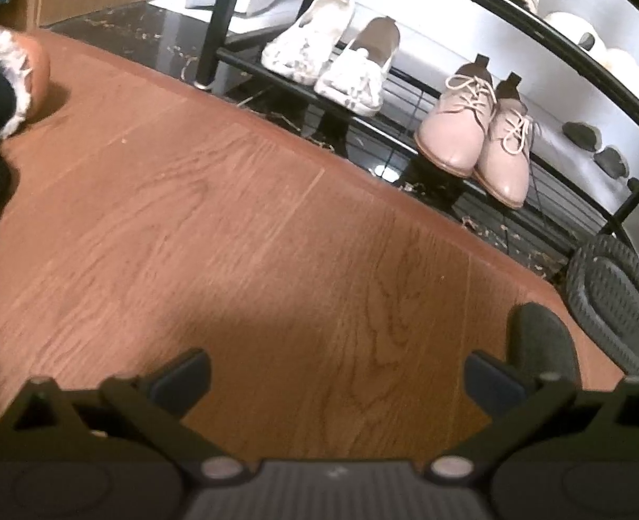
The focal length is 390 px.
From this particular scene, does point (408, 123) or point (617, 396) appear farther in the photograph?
point (408, 123)

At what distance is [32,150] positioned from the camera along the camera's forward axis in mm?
286

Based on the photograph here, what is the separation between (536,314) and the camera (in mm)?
363

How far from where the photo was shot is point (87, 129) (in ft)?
1.09

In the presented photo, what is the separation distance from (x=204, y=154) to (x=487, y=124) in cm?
33.8

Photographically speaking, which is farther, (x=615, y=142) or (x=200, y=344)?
(x=615, y=142)

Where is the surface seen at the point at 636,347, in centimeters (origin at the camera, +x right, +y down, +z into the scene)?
(40.8, 11.4, 37.3)

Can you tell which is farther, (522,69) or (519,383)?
(522,69)

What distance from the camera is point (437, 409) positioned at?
0.885 ft

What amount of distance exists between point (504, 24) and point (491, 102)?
1.33 metres

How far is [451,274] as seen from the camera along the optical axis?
0.38 meters

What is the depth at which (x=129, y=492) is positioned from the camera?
0.05 metres

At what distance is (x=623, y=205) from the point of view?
620 millimetres

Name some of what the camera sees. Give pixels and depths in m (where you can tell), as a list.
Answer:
- fur-lined tan slipper [15,58]
- wooden floor [205,217]: 0.314 m
- upturned sole [626,313]: 0.370 m
- black shoe rack [570,52]: 0.297 m

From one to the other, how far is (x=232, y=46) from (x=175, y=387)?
46.7 centimetres

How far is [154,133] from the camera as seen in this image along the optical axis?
361mm

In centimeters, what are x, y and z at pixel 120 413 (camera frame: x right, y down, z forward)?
(-4.5, 3.5, 7.5)

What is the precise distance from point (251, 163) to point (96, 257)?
18.8 cm
